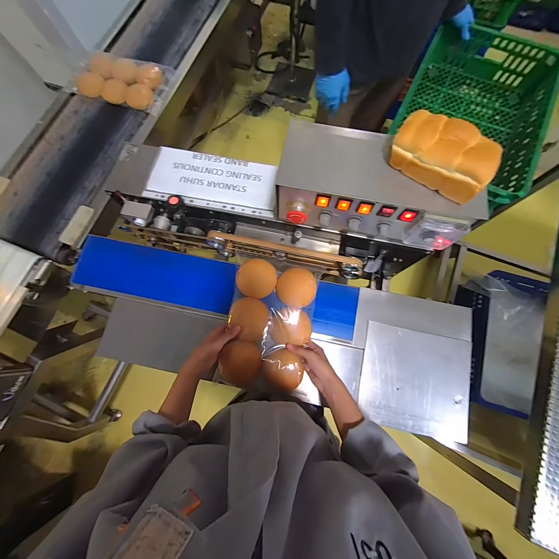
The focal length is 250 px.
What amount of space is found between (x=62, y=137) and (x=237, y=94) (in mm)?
1335

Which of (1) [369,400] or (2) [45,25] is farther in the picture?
(2) [45,25]

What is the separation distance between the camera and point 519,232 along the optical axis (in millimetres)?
1121

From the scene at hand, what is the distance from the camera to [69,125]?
911mm

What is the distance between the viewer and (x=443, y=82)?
3.159ft

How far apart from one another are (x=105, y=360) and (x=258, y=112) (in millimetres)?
1915

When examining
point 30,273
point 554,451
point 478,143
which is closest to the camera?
point 478,143

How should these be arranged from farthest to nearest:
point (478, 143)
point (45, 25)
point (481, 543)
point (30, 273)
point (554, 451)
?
point (481, 543), point (45, 25), point (30, 273), point (554, 451), point (478, 143)

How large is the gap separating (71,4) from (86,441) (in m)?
1.916

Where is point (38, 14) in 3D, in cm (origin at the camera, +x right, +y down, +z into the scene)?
(-86.5, -95.1, 87.9)

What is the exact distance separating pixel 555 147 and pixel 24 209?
2.652m

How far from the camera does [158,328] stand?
0.757 m

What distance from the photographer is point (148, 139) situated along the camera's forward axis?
3.097 feet

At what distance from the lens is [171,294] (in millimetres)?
852

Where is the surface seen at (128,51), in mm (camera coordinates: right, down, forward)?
(-617, -931, 1000)

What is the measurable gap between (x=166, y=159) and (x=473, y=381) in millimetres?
1432

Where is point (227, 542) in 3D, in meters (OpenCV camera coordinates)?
(-0.028, 0.141, 0.132)

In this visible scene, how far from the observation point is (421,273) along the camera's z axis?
55.81 inches

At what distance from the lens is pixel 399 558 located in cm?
20.1

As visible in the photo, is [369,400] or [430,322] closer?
[369,400]

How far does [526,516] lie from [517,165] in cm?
90.6

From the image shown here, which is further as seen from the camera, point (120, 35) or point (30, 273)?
point (120, 35)

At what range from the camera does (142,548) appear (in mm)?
101
